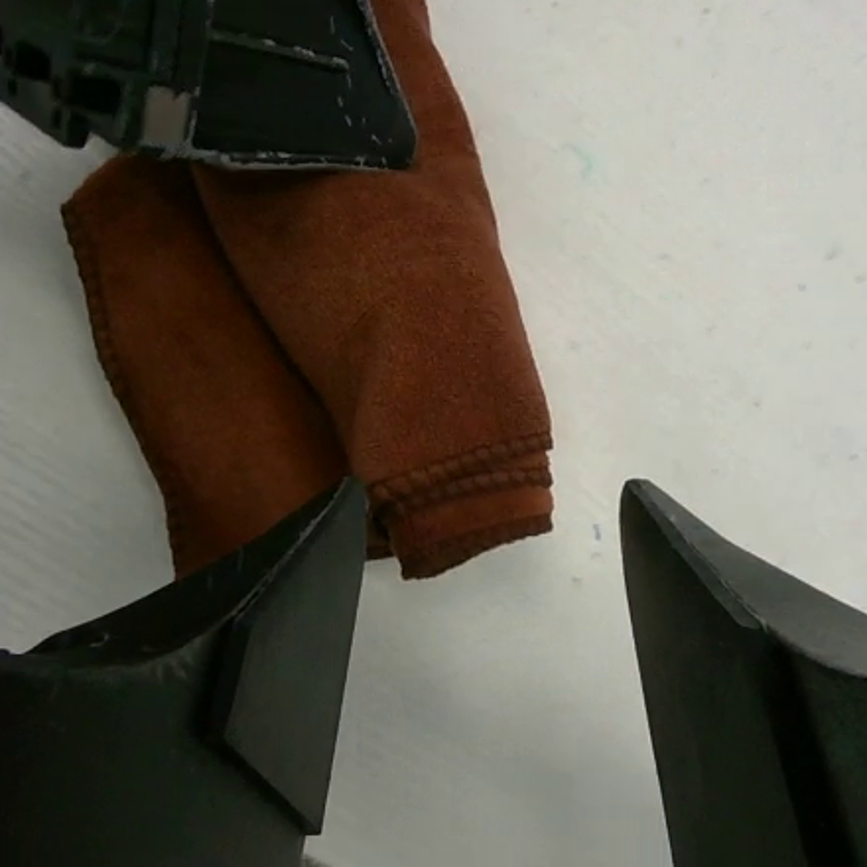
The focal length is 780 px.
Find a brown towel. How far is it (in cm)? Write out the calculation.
Position in the image: (306, 326)
Endpoints: (98, 352), (497, 243)
Span in pixels = √((497 − 98)² + (352 − 243)²) = 414 px
Actual span ≈ 10.7 cm
Distance from the camera = focal length × actual span / span in pixels = 780 × 10.7 / 414 = 20.2 cm
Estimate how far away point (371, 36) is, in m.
0.17
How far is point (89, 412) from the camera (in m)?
0.21
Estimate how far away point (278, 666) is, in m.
0.09
